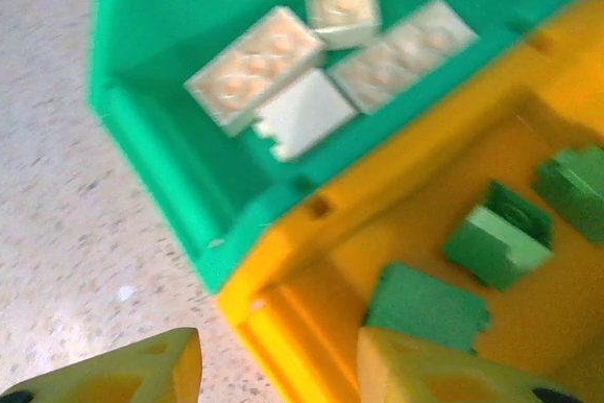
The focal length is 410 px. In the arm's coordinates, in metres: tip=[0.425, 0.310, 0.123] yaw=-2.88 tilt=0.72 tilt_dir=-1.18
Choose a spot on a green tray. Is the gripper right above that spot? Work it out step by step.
Green tray: pixel (146, 141)
Where the gripper would land: (296, 330)
Error right in the picture ≈ -0.065 m
Error up in the picture ≈ 0.081 m
Picture right, in the arm's axes = (cos(yaw), sin(yaw)) = (cos(-2.88), sin(-2.88)) = (-0.966, -0.259)
Picture up, in the arm's axes = (-sin(yaw), cos(yaw)) = (0.259, -0.966)
Move = error right × picture right + error up × picture up = -0.065 × (-0.966, -0.259) + 0.081 × (0.259, -0.966) = (0.084, -0.061) m
Target = tip + move = (0.425, 0.310) + (0.084, -0.061) = (0.509, 0.249) m
Distance to move = √(0.084² + (-0.061)²) = 0.104 m
Lined up (within 0.02 m)? 0.104 ≥ 0.02, so no
